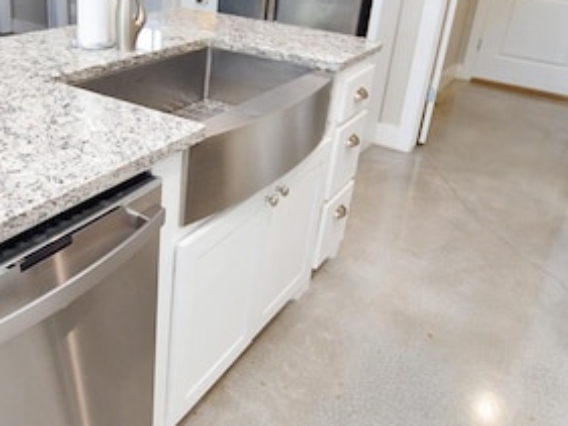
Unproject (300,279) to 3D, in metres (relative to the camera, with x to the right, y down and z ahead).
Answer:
(0.04, 0.23, 2.11)

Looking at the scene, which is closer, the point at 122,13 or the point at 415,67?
the point at 122,13

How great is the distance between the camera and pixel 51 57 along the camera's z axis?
1460 millimetres

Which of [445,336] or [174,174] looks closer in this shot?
[174,174]

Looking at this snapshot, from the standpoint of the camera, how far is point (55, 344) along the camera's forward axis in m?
0.92

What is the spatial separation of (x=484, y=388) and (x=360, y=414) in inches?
17.2

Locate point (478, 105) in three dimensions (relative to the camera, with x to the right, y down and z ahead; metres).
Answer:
(1.47, -0.87, 4.74)

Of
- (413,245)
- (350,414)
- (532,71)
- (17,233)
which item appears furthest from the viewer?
(532,71)

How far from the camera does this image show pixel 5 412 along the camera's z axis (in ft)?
2.85

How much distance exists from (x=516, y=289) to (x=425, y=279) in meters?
0.35

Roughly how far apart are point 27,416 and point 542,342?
1.85 meters

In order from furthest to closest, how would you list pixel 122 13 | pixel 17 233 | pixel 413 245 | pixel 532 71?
pixel 532 71 > pixel 413 245 > pixel 122 13 > pixel 17 233

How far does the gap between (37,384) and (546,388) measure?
166 cm

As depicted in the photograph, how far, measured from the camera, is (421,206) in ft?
10.0

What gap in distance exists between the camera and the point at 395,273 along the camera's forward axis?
8.17ft

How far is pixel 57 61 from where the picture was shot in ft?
4.69

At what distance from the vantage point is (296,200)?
1.80 m

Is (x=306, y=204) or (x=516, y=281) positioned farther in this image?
(x=516, y=281)

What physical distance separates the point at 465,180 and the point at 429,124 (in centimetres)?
69

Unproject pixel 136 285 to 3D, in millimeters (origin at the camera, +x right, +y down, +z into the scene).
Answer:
(-291, 139, 1099)

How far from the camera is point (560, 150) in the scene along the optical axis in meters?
4.03

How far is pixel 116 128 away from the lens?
3.48 feet

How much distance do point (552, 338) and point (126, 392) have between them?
5.39 ft
